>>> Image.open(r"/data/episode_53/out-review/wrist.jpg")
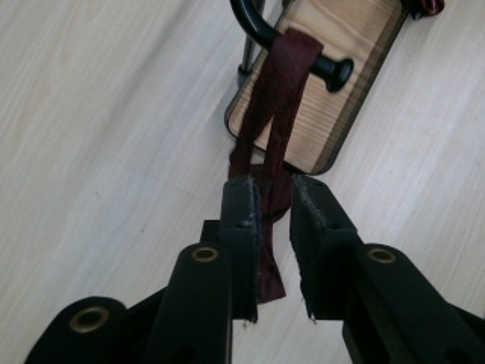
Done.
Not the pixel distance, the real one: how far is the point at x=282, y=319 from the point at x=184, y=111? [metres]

0.206 meters.

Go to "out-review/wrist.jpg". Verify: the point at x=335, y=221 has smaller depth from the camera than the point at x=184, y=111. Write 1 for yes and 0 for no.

1

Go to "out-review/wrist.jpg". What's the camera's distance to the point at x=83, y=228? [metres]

0.291 meters.

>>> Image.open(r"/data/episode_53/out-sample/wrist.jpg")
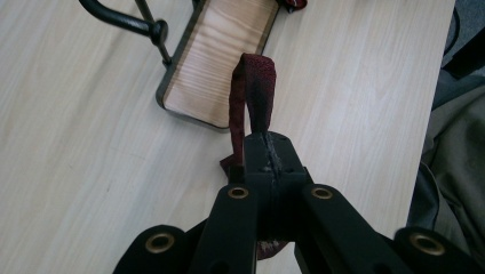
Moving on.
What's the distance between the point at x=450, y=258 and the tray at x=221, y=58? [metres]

0.295 meters.

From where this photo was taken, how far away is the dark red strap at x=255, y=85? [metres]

0.128 meters.

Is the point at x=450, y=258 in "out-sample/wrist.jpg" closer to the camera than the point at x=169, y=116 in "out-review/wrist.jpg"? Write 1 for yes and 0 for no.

1

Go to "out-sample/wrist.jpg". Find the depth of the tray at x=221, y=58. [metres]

0.311 meters.

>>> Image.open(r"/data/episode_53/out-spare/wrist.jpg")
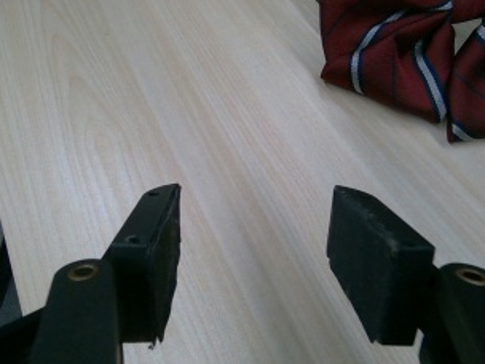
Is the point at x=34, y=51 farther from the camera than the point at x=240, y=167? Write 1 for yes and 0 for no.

1

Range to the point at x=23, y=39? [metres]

0.239 meters.

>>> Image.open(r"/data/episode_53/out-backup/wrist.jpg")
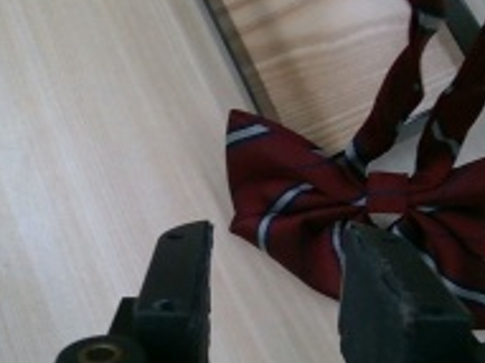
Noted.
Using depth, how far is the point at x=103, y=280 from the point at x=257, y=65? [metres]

0.123 meters.

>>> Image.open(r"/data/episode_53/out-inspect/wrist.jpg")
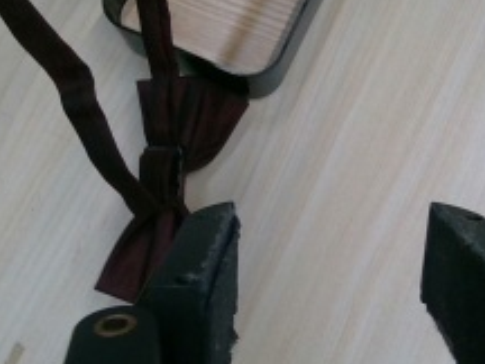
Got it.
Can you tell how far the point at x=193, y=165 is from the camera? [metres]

0.263 meters.

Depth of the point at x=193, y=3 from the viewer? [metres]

0.276 meters.

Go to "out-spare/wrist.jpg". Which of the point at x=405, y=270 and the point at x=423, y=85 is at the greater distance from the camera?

The point at x=423, y=85.

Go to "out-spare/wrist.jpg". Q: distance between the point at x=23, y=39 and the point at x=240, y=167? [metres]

0.189 meters.

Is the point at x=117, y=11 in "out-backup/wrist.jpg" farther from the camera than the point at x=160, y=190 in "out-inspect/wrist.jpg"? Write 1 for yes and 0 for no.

1

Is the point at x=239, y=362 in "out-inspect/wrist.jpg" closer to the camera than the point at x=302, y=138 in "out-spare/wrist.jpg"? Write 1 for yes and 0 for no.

0

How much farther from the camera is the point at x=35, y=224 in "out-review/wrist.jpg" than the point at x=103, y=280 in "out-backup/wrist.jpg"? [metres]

0.040 meters.

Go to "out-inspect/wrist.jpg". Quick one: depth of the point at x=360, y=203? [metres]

0.251 meters.

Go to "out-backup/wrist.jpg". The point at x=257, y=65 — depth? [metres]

0.260 meters.

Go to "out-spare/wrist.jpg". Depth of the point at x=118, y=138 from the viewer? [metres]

0.202 meters.

